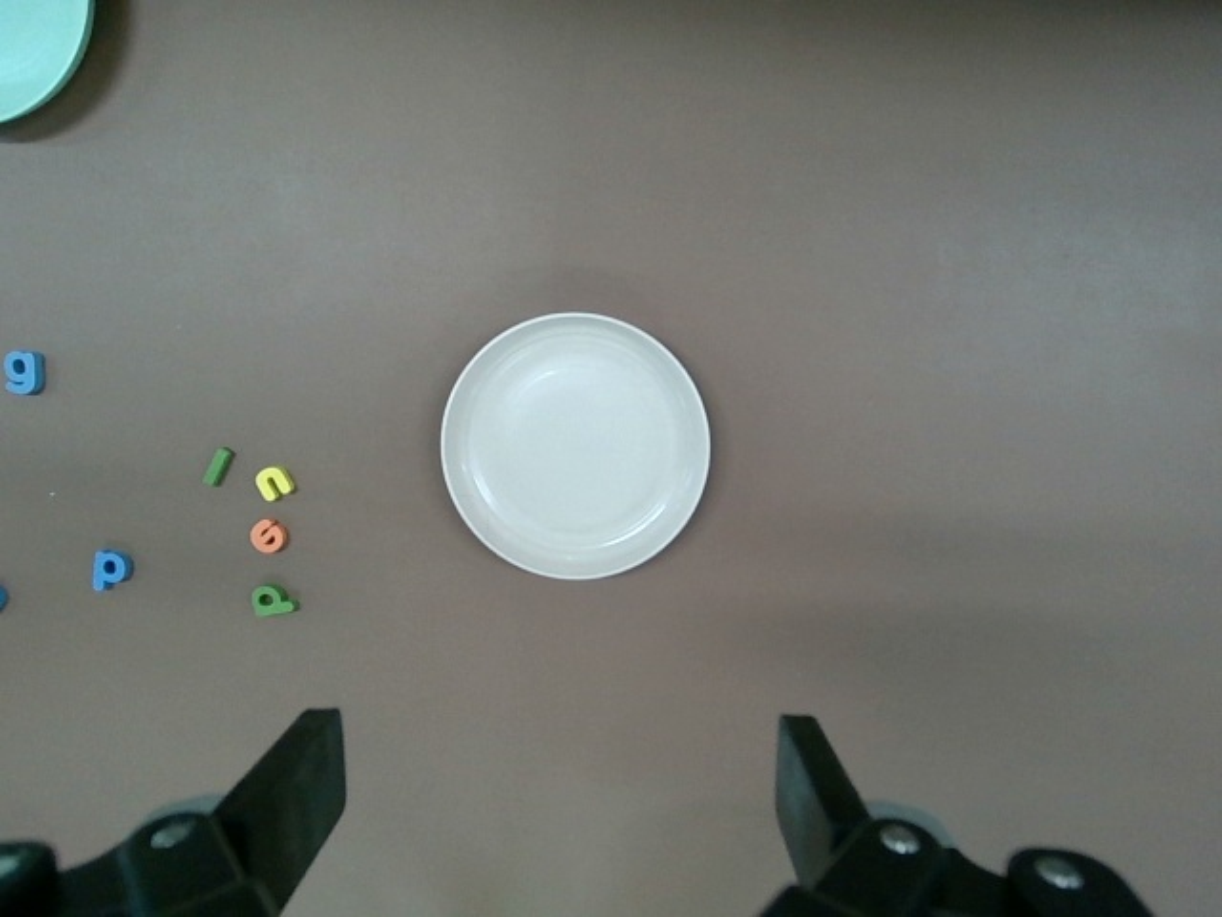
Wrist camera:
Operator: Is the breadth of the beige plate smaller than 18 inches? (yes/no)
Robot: yes
